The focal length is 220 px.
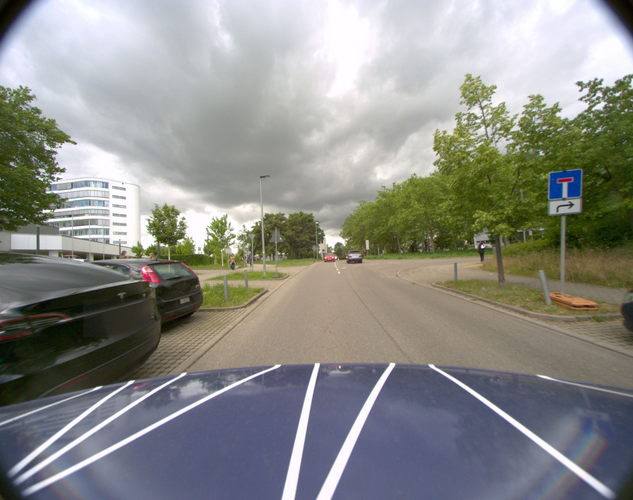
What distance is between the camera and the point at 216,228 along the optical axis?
25.3 m

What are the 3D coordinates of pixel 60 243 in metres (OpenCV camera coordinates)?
(-42.22, -1.52, 36.52)

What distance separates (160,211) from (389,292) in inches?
649

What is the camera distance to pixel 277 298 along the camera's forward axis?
8183mm

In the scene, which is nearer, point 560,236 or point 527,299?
point 527,299

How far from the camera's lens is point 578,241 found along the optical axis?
9.41 metres

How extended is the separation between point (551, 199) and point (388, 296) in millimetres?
5051

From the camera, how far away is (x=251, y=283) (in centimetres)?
1208

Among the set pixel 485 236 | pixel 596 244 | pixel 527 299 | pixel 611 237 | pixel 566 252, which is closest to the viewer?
pixel 485 236

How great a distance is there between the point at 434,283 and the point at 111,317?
1141 cm

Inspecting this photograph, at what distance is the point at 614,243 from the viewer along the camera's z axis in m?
7.99

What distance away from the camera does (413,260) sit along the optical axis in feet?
101

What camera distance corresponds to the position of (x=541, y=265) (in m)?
9.19

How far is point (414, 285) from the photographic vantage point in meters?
10.5

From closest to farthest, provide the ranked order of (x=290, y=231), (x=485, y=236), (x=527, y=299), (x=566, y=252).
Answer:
1. (x=485, y=236)
2. (x=527, y=299)
3. (x=566, y=252)
4. (x=290, y=231)

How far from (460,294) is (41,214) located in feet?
79.5

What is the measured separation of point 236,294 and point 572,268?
1186 cm

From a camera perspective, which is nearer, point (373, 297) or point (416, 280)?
point (373, 297)

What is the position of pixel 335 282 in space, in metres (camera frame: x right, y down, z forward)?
(0.97, 1.67, 12.35)

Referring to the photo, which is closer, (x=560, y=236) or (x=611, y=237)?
(x=611, y=237)

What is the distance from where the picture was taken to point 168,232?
620 inches

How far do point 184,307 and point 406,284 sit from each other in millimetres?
9694

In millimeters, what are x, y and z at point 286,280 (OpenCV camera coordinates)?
(-1810, 1641, 12959)
